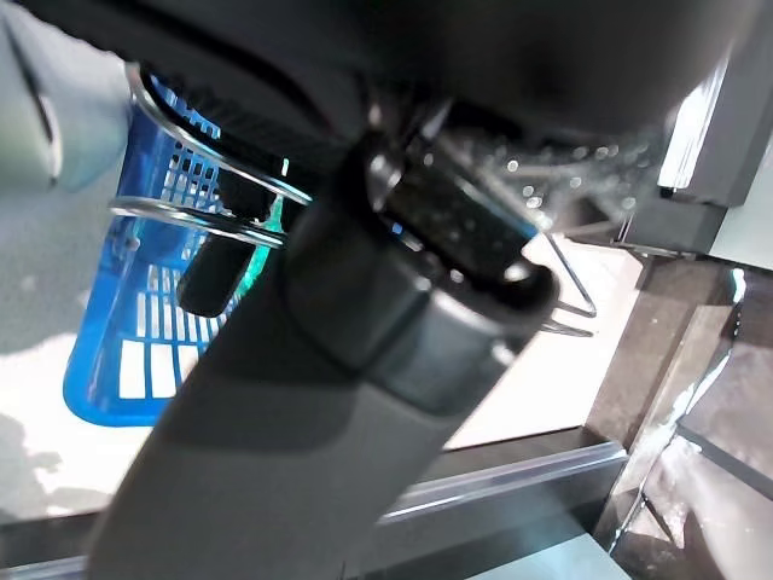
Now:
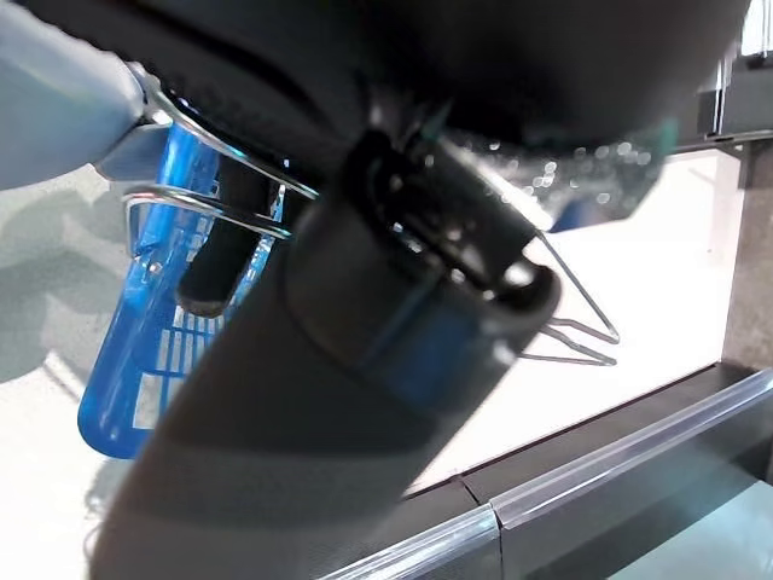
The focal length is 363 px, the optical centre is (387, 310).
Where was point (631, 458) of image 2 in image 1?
[484, 489]
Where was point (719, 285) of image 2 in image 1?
[599, 362]
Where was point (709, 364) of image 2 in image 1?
[573, 426]
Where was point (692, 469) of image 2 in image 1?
[533, 510]
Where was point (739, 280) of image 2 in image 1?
[616, 363]
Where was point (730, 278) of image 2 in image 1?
[609, 359]
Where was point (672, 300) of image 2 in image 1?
[558, 364]
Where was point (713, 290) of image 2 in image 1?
[593, 365]
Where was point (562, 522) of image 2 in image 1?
[411, 532]
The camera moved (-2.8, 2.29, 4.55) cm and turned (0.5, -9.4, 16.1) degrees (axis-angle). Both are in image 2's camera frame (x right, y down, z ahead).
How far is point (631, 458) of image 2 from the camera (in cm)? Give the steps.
Same point in image 1: (484, 489)
Lens distortion: small
With the camera's turn undone = (484, 489) rotated by (-0.5, 9.4, -16.1) degrees = (603, 461)
Shift in x = 603 - 631 = -28 px
Pixels from centre = 603 - 387 = 216 px
Depth = (focal length × move right - pixels from centre × move ahead) / shift = (363 × (-2.8) - 216 × 4.55) / (-28) = (-1016.4 - 982.8) / (-28) = -1999.2 / (-28) = 71.4 cm
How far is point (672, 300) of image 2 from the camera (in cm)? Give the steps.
Same point in image 1: (558, 364)
Lens distortion: small
With the camera's turn undone = (558, 364) rotated by (-0.5, 9.4, -16.1) degrees = (647, 309)
Shift in x = 647 - 672 = -25 px
Pixels from centre = 647 - 387 = 260 px
Depth = (focal length × move right - pixels from centre × move ahead) / shift = (363 × (-2.8) - 260 × 4.55) / (-25) = (-1016.4 - 1183) / (-25) = -2199.4 / (-25) = 88.0 cm
